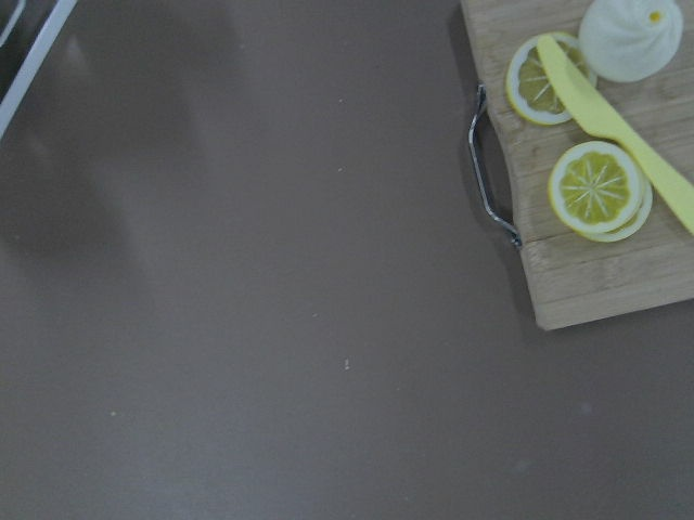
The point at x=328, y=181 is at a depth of 36 cm.
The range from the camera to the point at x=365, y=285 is 37 cm.
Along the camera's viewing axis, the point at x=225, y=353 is 38 cm out.
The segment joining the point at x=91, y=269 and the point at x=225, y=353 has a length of 12 cm.
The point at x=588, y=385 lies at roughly 36 cm from the camera.
